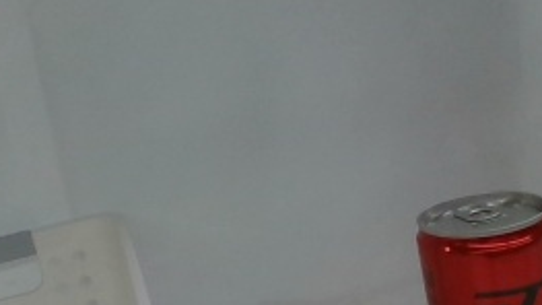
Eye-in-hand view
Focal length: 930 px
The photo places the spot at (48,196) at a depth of 54.7 cm.
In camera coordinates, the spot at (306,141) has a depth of 57.4 cm.
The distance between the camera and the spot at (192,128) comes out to 55.6 cm.
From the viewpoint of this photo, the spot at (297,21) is 55.6 cm away.
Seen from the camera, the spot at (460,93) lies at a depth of 58.3 cm.
